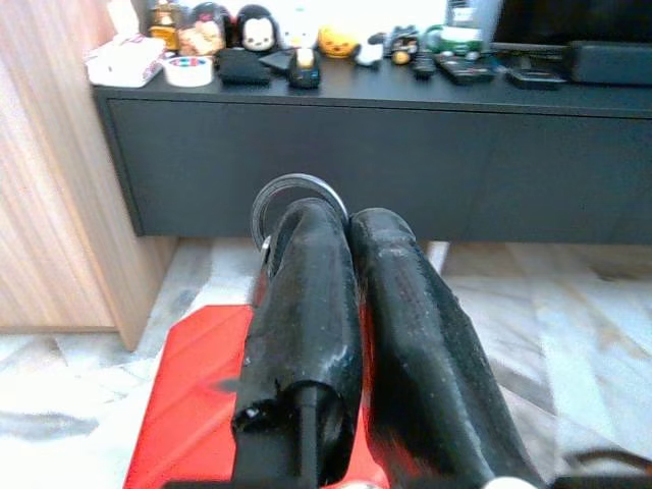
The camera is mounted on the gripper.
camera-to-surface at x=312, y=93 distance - 78 cm.
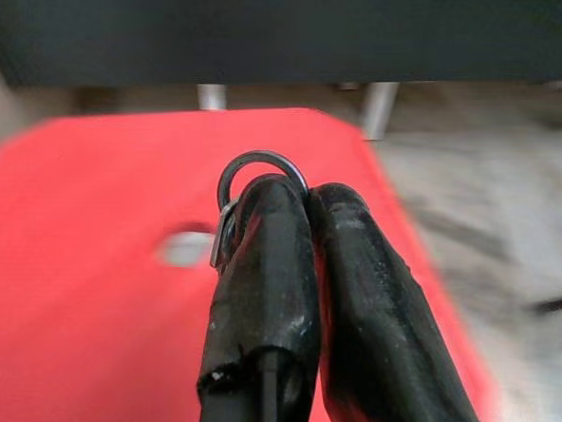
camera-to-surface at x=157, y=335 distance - 16 cm.
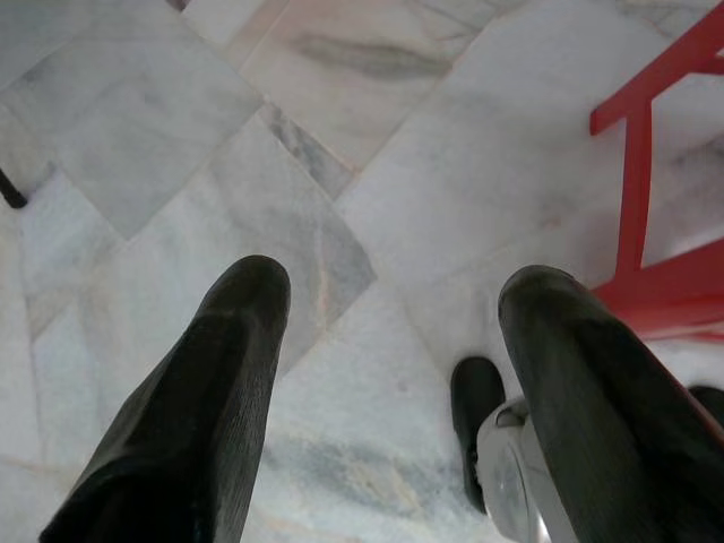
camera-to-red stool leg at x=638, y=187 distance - 50 cm.
